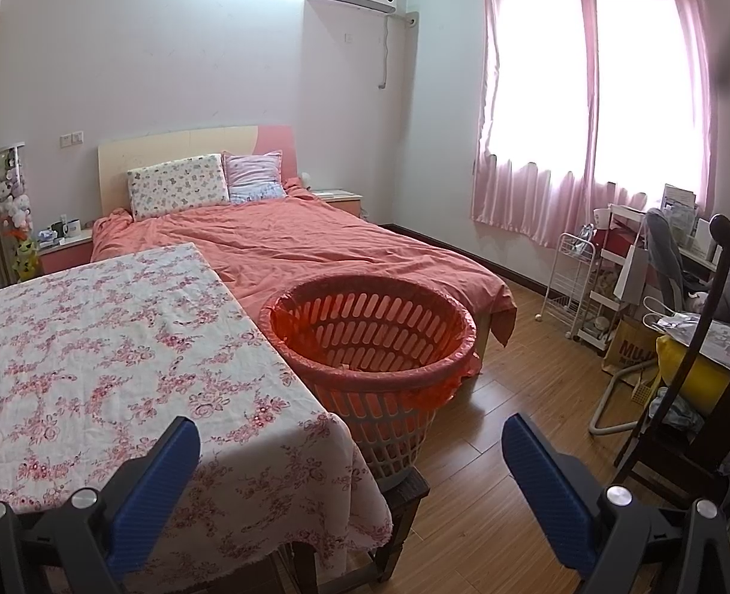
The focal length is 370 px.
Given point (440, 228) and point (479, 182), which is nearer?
point (479, 182)

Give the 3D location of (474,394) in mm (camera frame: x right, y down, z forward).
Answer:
(461, 403, 1462)

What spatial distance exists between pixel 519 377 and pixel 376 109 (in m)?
2.665

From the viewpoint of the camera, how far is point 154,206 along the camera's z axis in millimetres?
2025

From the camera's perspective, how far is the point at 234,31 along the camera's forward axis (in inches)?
83.42

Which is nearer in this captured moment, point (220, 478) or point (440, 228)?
point (220, 478)

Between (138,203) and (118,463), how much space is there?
2279mm

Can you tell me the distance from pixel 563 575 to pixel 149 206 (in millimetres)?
2696

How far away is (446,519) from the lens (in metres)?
0.917

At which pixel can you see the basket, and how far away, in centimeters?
[371,342], 62.9 centimeters

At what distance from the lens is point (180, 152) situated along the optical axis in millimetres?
2196

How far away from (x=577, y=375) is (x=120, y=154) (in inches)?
119.85

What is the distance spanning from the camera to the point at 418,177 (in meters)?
3.255

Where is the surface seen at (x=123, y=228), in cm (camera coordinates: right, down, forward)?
(-140.6, -42.6, 180.5)

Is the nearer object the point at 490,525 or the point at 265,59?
the point at 490,525

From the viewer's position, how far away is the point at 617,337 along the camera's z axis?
1.555 meters

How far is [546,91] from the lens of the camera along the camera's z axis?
203.3 cm

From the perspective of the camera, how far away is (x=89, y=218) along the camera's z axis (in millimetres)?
2021
